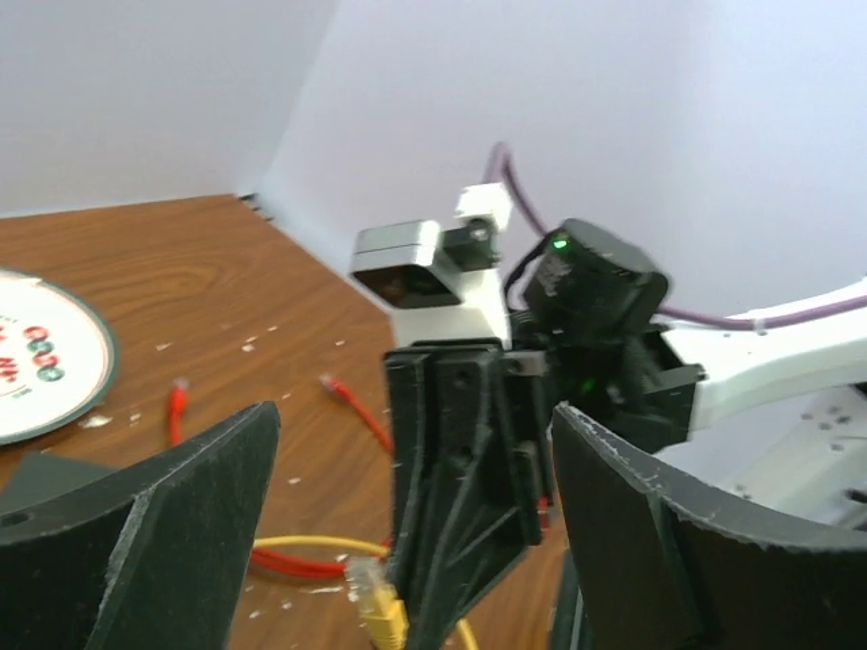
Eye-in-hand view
the round patterned plate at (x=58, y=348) horizontal offset from tool tip (metres; use signs: + is right) = -0.32
the yellow plug left or right of hand = left
the round patterned plate distance to camera (metres) = 0.45
